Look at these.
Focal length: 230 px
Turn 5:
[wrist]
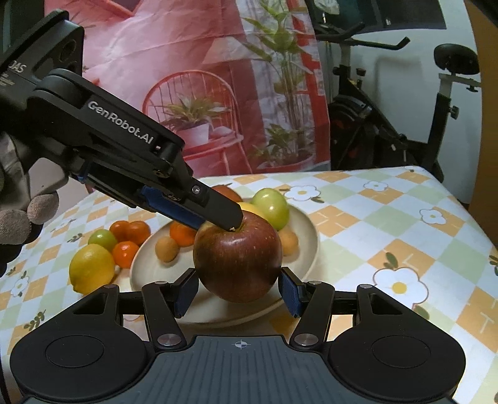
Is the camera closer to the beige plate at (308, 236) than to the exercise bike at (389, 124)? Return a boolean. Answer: true
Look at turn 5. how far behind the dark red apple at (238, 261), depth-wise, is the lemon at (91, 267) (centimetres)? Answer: approx. 9.7 cm
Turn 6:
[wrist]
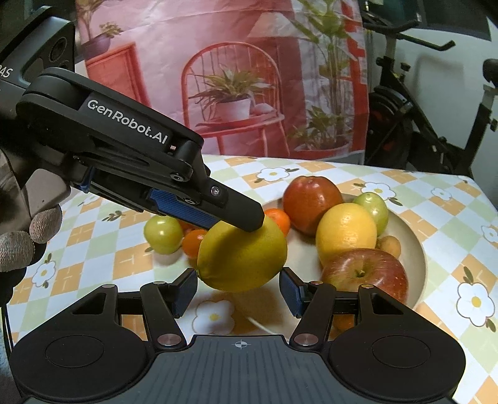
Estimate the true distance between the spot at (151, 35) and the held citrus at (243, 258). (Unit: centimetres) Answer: approx. 90.8 cm
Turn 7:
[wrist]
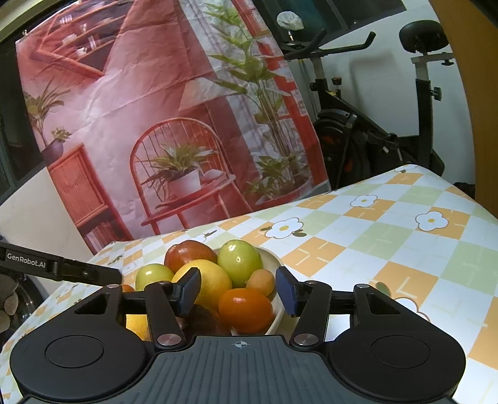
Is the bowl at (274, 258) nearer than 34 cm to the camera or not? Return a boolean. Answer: true
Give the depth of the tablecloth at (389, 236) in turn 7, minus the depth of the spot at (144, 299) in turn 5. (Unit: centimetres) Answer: 12.5 cm
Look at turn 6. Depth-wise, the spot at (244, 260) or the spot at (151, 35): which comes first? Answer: the spot at (244, 260)
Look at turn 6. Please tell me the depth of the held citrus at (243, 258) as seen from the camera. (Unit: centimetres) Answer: approx. 12.8 cm
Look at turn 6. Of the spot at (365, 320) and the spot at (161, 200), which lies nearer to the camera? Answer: the spot at (365, 320)
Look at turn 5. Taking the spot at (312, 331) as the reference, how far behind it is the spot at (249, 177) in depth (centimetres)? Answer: approx. 40.3 cm
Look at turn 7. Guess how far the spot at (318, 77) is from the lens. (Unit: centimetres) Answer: approx. 101.1 cm
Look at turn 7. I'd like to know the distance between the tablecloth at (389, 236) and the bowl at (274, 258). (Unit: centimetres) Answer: approx. 12.6 cm
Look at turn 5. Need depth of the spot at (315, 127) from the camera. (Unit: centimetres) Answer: approx. 112.2 cm
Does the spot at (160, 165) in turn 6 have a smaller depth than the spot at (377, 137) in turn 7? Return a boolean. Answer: true
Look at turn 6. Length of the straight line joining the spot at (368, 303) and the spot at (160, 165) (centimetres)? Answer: approx. 9.3 cm
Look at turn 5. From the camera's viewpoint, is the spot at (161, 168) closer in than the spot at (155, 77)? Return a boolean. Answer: true
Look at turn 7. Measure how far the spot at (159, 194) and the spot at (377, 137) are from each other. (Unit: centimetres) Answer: approx. 89.8 cm
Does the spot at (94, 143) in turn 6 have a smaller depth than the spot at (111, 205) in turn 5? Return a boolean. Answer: true
